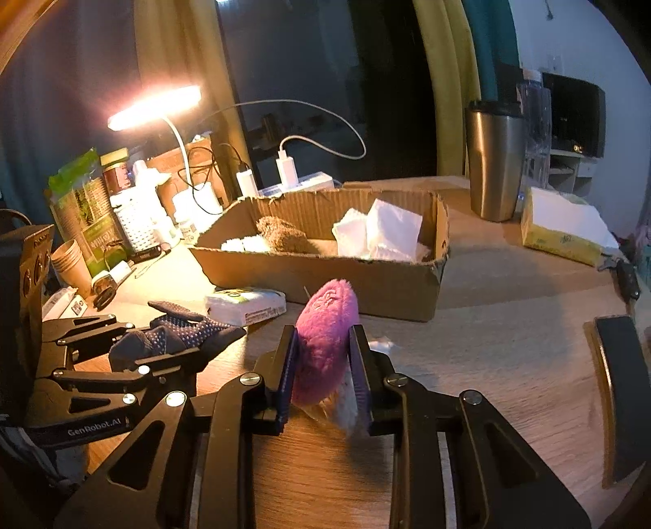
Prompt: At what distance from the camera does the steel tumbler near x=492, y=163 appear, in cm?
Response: 24.3 cm

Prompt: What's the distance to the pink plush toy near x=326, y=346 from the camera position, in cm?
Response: 11.1 cm

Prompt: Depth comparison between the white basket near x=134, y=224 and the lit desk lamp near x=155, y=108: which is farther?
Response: the white basket

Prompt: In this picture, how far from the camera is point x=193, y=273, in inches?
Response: 13.3 in

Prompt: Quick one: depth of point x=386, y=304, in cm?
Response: 19.7 cm

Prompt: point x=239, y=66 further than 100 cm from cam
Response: no

